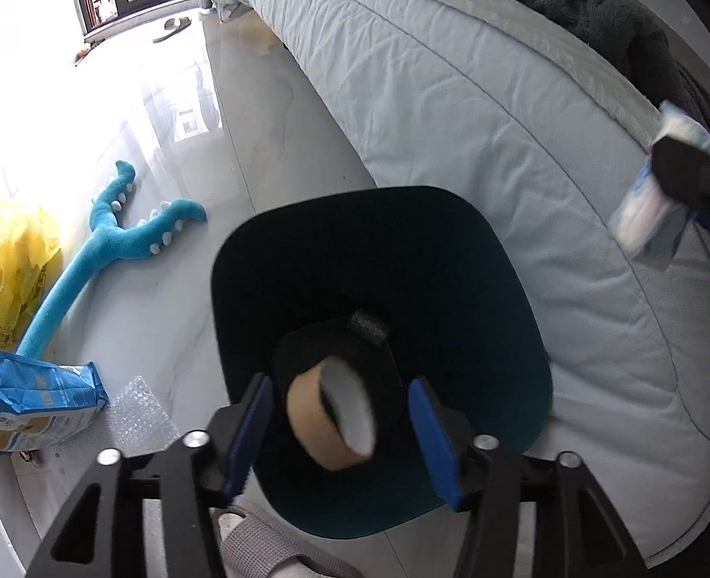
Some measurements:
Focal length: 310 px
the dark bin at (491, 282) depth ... 245 mm.
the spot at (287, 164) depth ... 578 mm.
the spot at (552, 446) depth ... 177 mm.
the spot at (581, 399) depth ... 165 mm.
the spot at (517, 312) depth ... 225 mm.
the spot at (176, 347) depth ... 408 mm.
